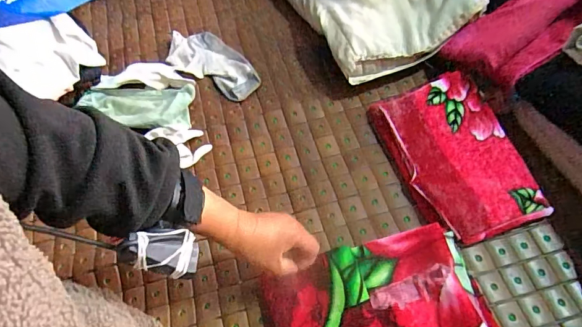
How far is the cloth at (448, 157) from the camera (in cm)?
55.8
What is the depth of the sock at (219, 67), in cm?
72.3
